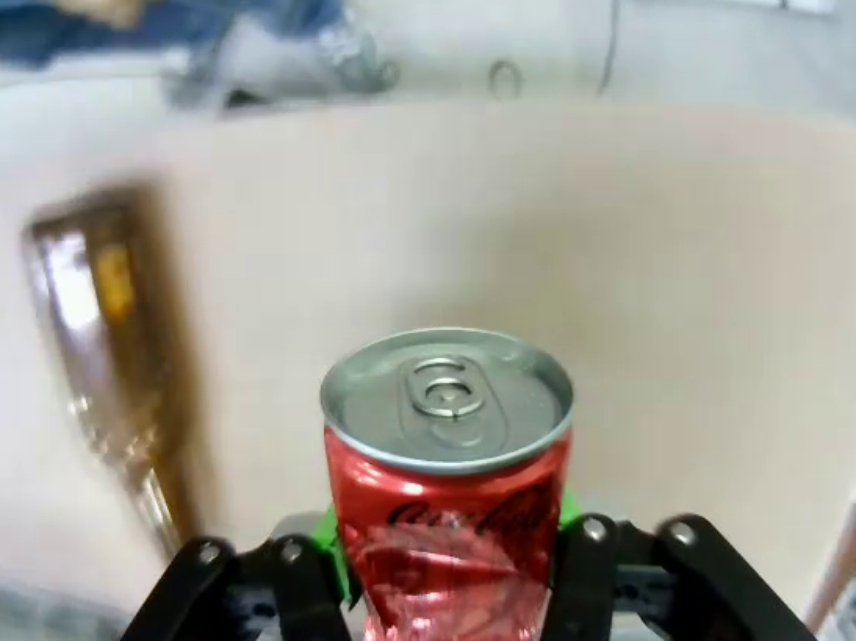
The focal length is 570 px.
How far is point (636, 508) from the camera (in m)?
0.225
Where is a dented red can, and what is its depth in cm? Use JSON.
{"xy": [448, 487], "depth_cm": 10.0}
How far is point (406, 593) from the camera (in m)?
0.110
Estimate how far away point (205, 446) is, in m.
0.224
